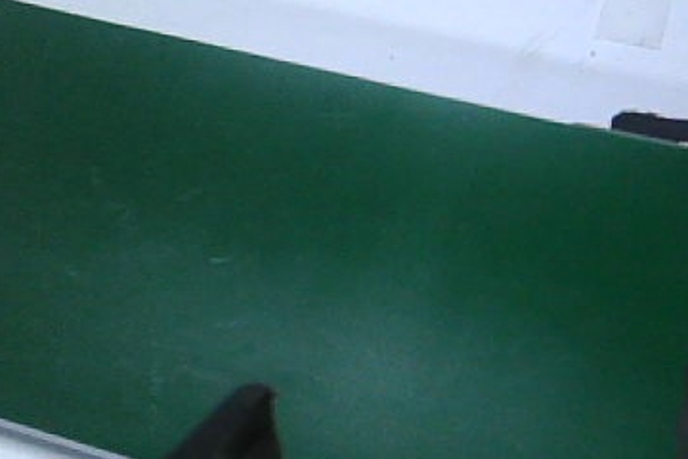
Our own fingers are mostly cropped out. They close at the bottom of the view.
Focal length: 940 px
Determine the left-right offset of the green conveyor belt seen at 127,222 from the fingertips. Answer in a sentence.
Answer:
The side-to-side move that centers the gripper on the green conveyor belt seen at 127,222 is 12.1 centimetres left.
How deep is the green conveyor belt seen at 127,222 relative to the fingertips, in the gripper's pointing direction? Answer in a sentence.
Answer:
Along the tool axis, the green conveyor belt seen at 127,222 sits beyond the tool tip by 19.7 centimetres.
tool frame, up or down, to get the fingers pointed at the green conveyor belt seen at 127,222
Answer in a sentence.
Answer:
In gripper coordinates, the vertical direction toward the green conveyor belt seen at 127,222 is down.
